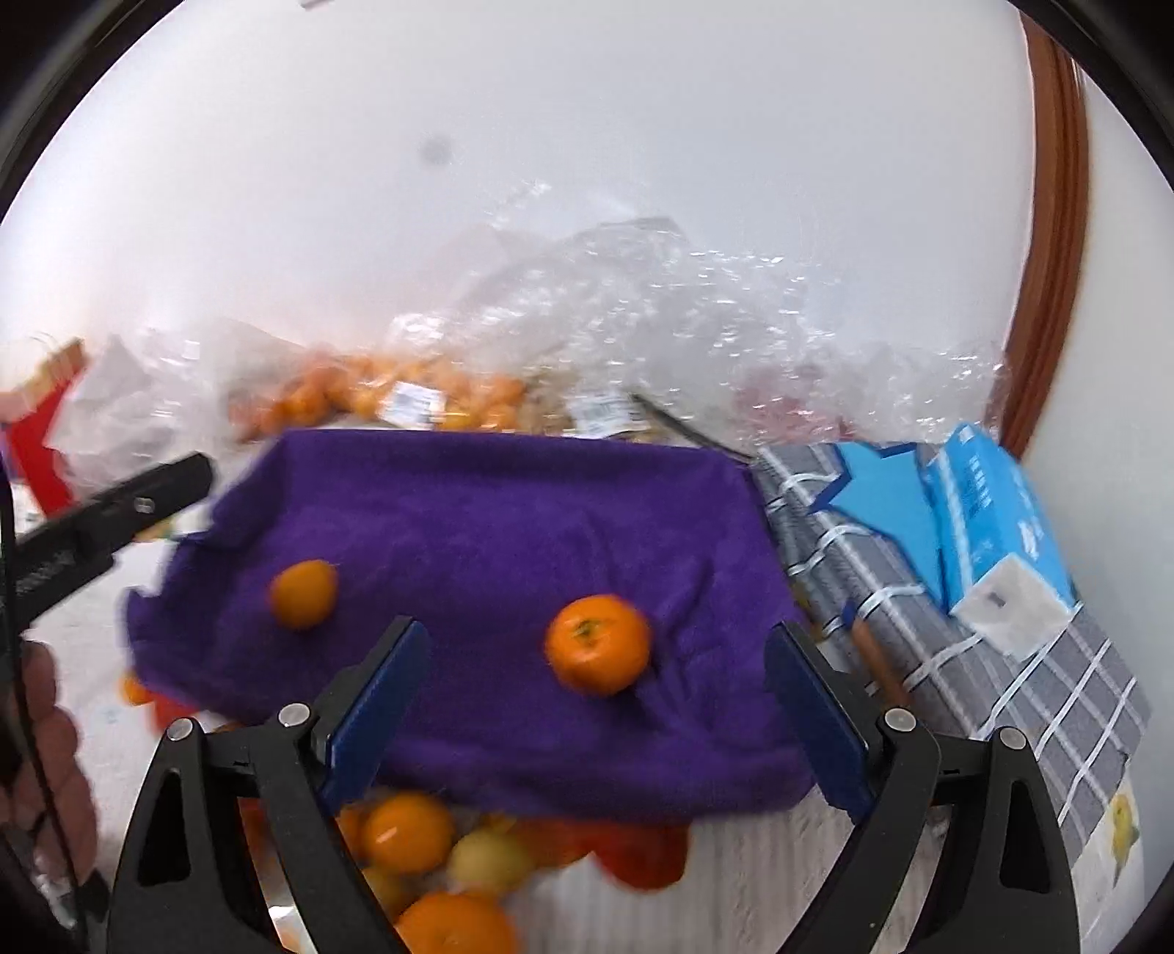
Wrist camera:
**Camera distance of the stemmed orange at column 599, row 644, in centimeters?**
17.0

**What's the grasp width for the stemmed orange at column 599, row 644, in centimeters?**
4.4

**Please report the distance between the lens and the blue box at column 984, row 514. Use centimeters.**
19.2

